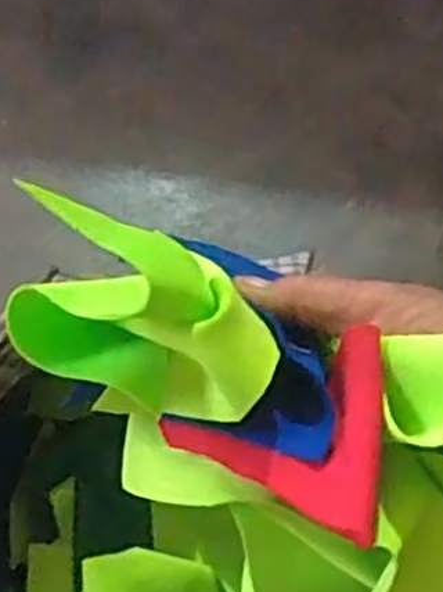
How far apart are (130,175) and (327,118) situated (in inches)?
7.89

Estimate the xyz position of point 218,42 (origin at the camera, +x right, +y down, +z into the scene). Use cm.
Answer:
(-0.5, -25.1, 94.5)

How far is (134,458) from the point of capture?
1.113 ft

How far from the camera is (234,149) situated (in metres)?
0.866

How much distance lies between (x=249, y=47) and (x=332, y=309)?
0.663m

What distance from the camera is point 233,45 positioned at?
0.946 m

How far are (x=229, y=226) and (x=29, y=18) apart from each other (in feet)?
1.095

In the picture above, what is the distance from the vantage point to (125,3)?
0.955 meters

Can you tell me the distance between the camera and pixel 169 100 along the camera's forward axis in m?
0.900

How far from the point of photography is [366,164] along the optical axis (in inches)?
34.50

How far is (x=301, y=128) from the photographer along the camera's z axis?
0.885m

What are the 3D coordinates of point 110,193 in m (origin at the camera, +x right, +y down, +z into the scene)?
(-0.100, -0.090, 0.822)

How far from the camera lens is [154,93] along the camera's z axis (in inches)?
35.44

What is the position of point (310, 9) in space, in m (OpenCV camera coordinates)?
(0.090, -0.290, 0.973)

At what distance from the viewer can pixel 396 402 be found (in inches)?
11.88

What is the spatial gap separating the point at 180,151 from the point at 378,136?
19.0 centimetres
